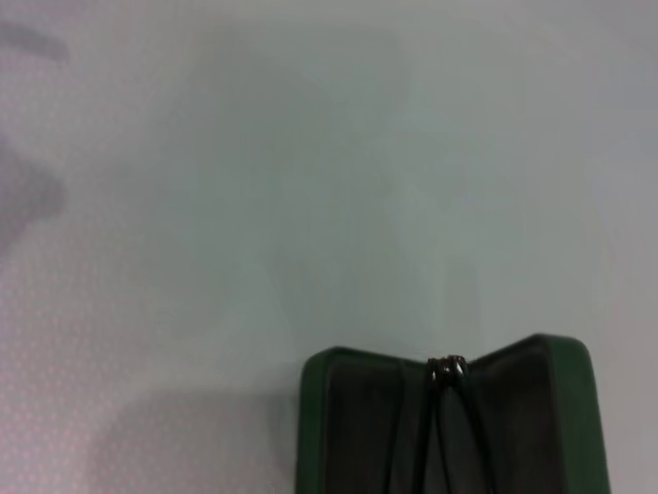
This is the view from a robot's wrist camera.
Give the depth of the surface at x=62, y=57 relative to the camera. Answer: 20.4 cm
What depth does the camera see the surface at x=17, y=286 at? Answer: 17.6 cm
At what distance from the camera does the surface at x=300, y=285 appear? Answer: 23.0 cm
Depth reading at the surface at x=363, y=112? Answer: 27.8 cm
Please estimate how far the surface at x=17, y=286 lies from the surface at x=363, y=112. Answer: 16.0 cm
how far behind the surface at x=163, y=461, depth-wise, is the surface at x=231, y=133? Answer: 4.8 cm
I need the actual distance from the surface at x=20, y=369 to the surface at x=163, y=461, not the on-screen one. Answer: 4.8 cm
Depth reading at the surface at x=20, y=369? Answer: 17.1 cm
